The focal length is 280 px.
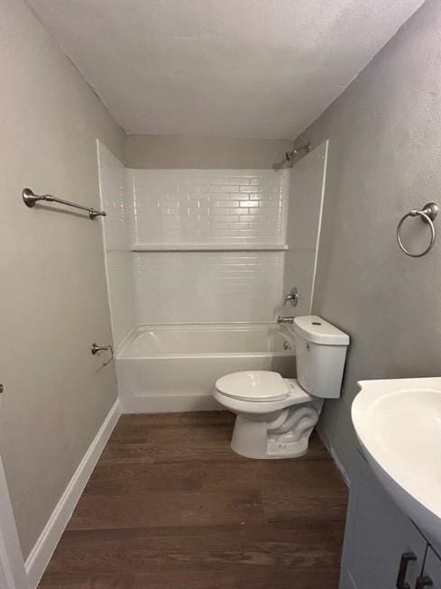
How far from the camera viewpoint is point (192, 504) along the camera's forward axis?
54.2 inches

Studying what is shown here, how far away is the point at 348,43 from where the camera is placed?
130cm

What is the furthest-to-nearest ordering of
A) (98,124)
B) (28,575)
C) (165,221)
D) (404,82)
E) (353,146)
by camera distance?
(165,221), (98,124), (353,146), (404,82), (28,575)

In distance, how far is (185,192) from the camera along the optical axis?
105 inches

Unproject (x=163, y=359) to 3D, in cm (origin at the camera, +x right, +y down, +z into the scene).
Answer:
(-43, 50, 209)

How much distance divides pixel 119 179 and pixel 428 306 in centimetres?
225

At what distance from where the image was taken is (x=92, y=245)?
1684 millimetres

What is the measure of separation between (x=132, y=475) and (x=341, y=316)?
1.51 metres

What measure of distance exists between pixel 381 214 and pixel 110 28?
139cm

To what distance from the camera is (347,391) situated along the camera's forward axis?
1.58m

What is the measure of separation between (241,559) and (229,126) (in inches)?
105

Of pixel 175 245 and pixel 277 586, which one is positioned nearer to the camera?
pixel 277 586

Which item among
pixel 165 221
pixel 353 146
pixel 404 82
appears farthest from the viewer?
pixel 165 221

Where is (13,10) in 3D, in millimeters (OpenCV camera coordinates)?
(-738, -1006, 1021)

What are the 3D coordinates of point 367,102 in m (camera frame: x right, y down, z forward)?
(0.70, -0.92, 1.43)

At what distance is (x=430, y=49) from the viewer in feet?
3.47

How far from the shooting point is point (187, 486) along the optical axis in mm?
1482

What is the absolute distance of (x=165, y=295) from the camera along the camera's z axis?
2.78 meters

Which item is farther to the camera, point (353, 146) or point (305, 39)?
point (353, 146)

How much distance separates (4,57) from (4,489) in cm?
139

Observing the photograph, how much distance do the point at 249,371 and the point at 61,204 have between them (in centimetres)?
150

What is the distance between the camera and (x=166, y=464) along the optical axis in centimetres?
164

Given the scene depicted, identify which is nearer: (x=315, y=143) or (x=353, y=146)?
(x=353, y=146)
